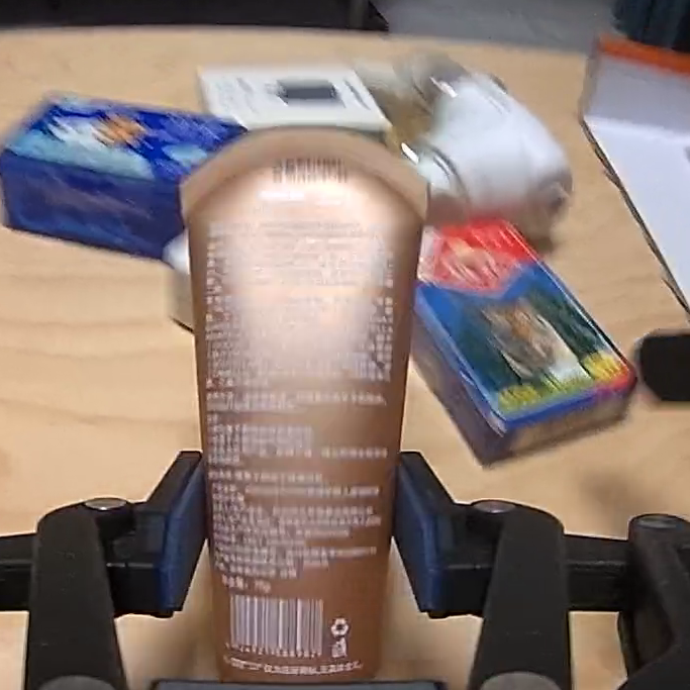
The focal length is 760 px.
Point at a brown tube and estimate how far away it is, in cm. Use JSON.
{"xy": [301, 222], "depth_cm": 13.2}
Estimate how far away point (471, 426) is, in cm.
22.3
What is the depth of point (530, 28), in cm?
161.7
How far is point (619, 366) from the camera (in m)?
0.23
